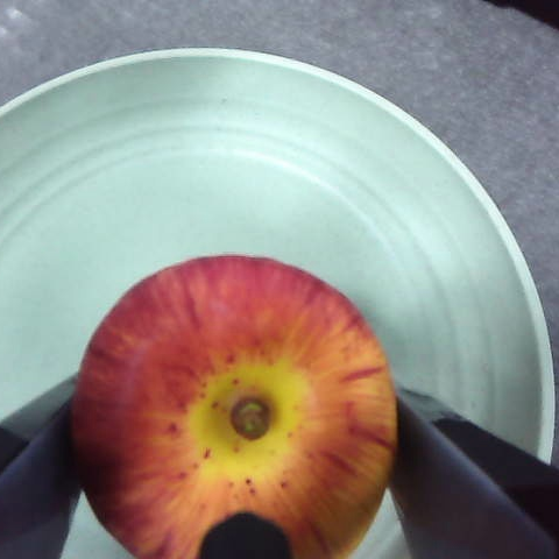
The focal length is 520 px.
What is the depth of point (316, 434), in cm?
9.3
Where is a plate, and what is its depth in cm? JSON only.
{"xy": [140, 163], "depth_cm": 19.4}
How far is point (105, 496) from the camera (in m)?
0.09
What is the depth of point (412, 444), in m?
0.10
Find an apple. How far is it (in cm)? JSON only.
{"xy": [233, 393], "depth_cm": 9.3}
